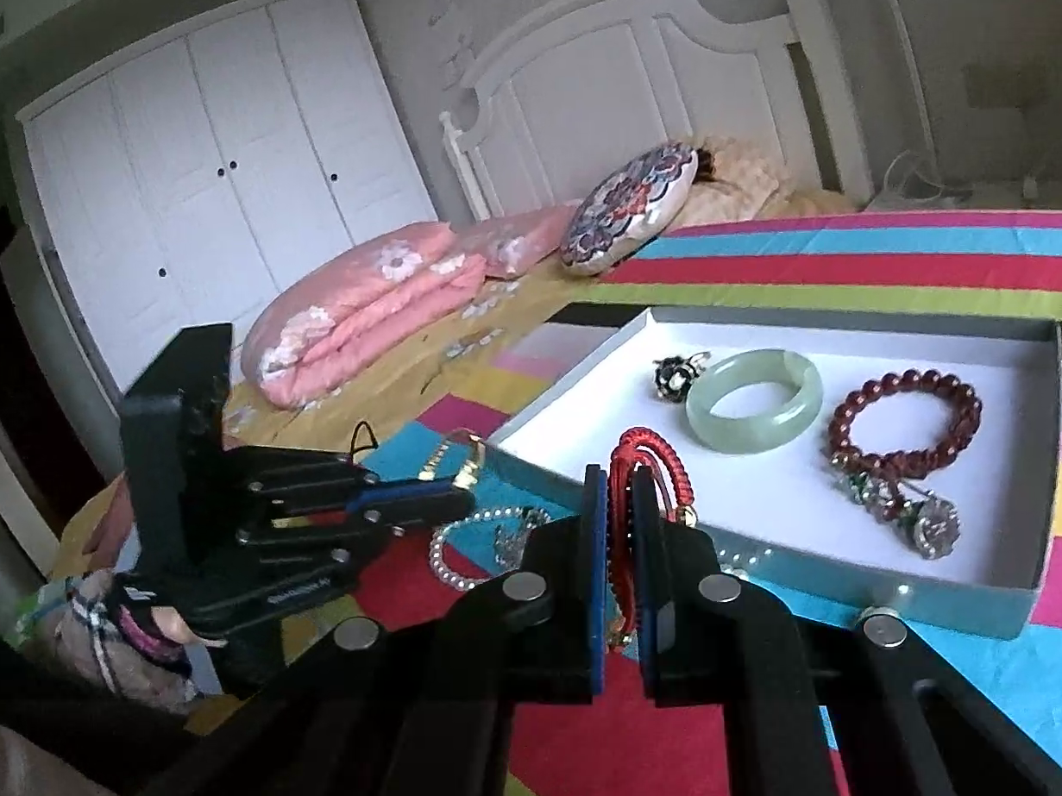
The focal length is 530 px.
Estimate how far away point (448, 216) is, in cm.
237.6
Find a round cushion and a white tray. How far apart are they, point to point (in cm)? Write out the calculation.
Round cushion: at (637, 201), depth ≈ 101.2 cm
White tray: at (776, 500), depth ≈ 23.4 cm
Offset across the image ≈ 36.6 cm
Depth offset = 101.2 − 23.4 = 77.8 cm
Straight-line distance = √(offset across the image² + depth offset²) = √(36.6² + 77.8²) = 86.0 cm
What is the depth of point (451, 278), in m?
1.404
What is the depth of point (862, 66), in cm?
93.7
